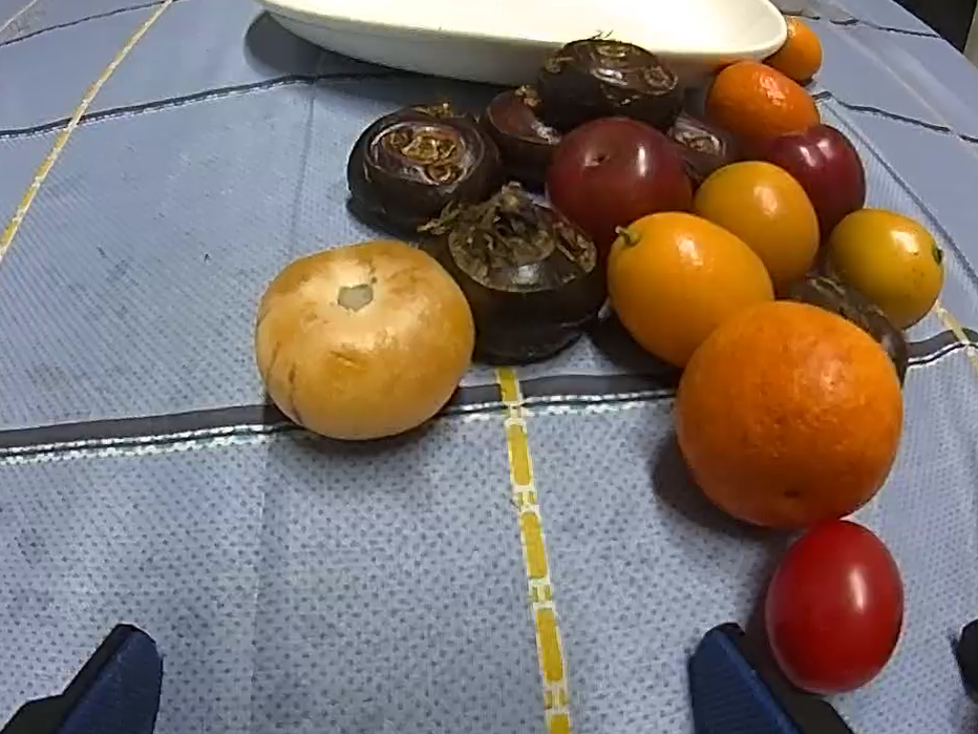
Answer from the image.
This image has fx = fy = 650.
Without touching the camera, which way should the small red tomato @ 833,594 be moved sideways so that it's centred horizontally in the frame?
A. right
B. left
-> B
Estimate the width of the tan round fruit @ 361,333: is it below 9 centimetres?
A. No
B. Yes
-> B
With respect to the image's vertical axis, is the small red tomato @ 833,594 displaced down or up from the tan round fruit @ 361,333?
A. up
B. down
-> B
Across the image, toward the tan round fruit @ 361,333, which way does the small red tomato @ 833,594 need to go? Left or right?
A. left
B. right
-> A
